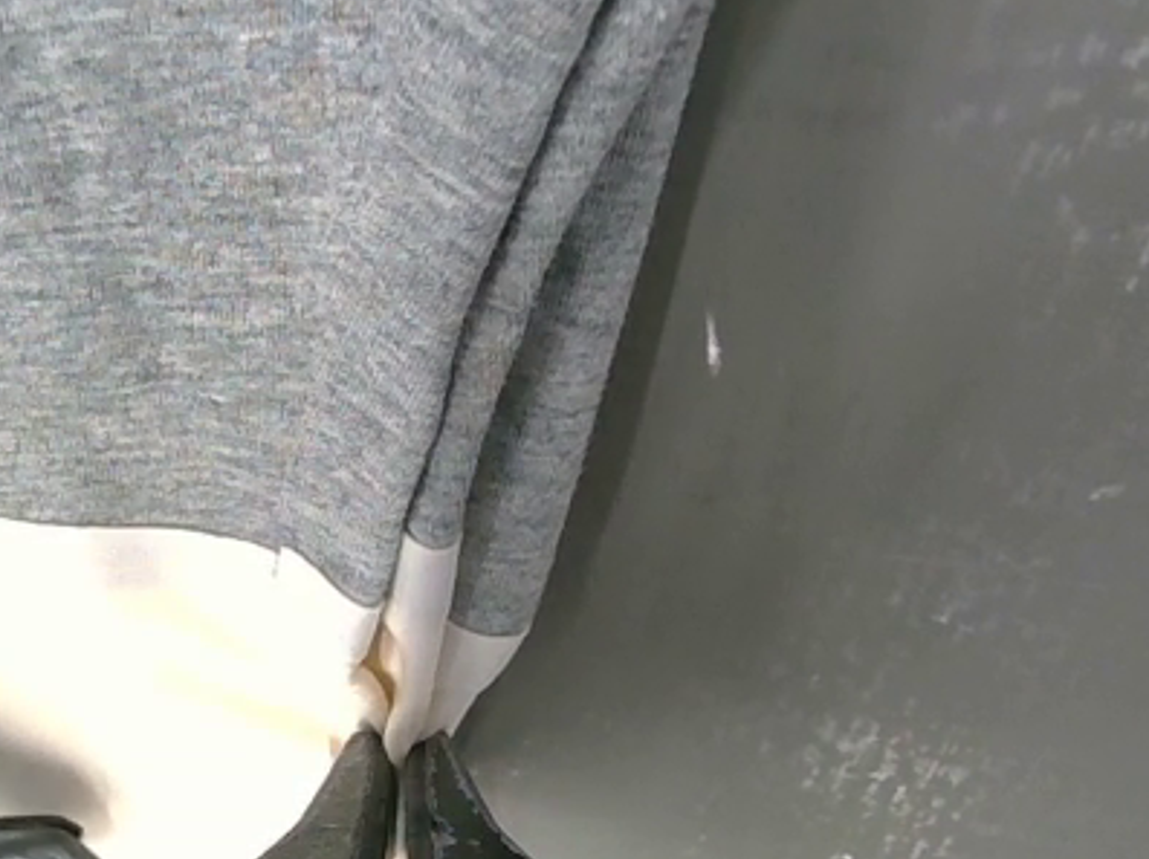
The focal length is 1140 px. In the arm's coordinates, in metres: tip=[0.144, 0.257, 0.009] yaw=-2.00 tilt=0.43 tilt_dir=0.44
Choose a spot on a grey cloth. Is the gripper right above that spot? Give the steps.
Grey cloth: pixel (235, 212)
Going straight down, the gripper lands at: (414, 732)
Offset right in the picture ~ -0.011 m
Offset up in the picture ~ 0.072 m
Picture right, in the arm's axes = (cos(yaw), sin(yaw)) = (cos(-2.00), sin(-2.00)) = (-0.416, -0.909)
Picture up, in the arm's axes = (-sin(yaw), cos(yaw)) = (0.909, -0.416)
Move = offset right * picture right + offset up * picture up = -0.011 * (-0.416, -0.909) + 0.072 * (0.909, -0.416) = (0.070, -0.020) m
Goal = tip + move = (0.144, 0.257) + (0.070, -0.020) = (0.214, 0.237) m
Length of the move = sqrt(0.070**2 + (-0.020)**2) = 0.073 m
Lined up (within 0.02 m)? 0.073 >= 0.02, so no
